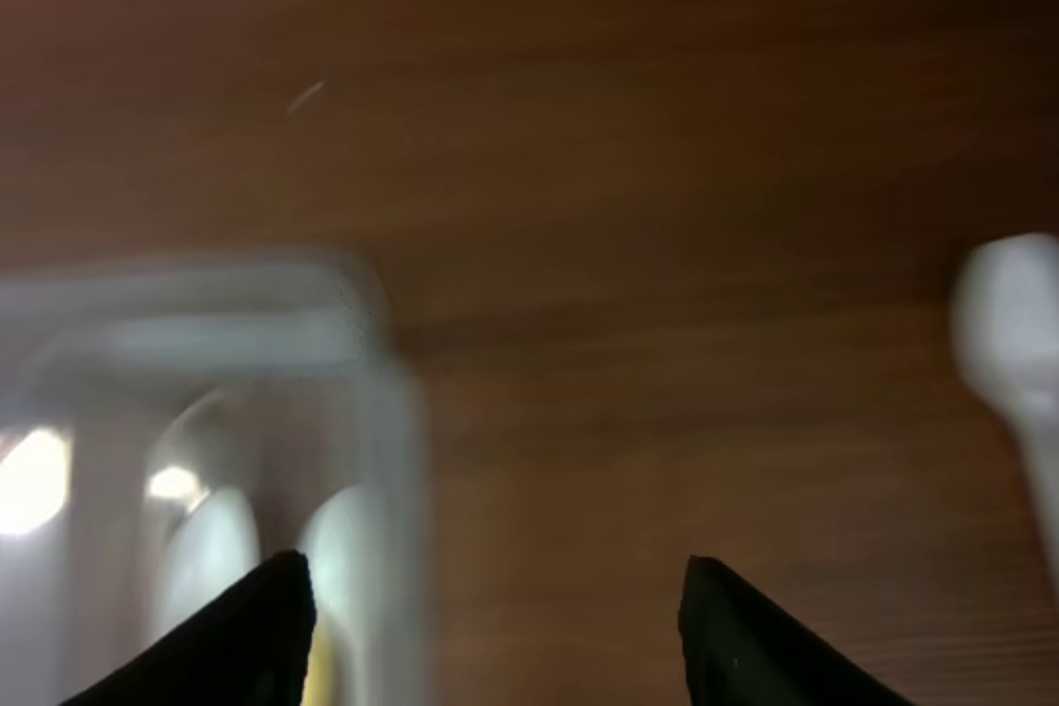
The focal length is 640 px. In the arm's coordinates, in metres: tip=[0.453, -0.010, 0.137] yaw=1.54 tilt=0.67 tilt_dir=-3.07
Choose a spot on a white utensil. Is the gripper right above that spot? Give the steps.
White utensil: pixel (1032, 330)
Going straight down, the gripper lands at: (527, 535)
Offset right in the image: about 0.181 m
Offset up in the image: about 0.073 m
Image right, in the arm's axes = (cos(yaw), sin(yaw)) = (cos(1.54), sin(1.54)) = (0.031, 1.000)
Image up, in the arm's axes = (-sin(yaw), cos(yaw)) = (-1.000, 0.031)
Move = offset right * image right + offset up * image up = 0.181 * (0.031, 1.000) + 0.073 * (-1.000, 0.031) = (-0.067, 0.183) m
Target = tip + move = (0.453, -0.010) + (-0.067, 0.183) = (0.386, 0.173) m
Length of the move = sqrt((-0.067)^2 + 0.183^2) = 0.195 m
Lined up (within 0.02 m)? 0.195 >= 0.02, so no
